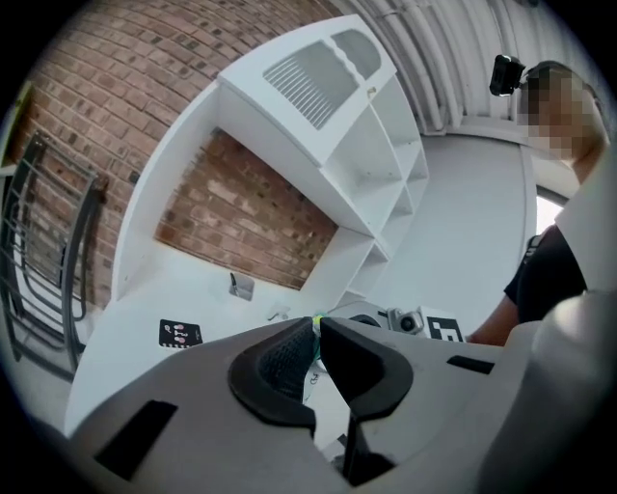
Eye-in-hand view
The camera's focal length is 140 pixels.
closest to cam between point (416, 291) and point (185, 169)?
Answer: point (185, 169)
How much distance separates the camera from point (267, 271), in centimetres? Round it.
Answer: 73
Tell me which of point (207, 233) and point (332, 272) is more distant from the lens.
Answer: point (332, 272)
Please tell me the depth of point (227, 298) as seen from the camera. [centimetres] Round it.
Answer: 43
Work out how far point (190, 214) is from point (227, 298). [centimetres] Round it.
Answer: 34
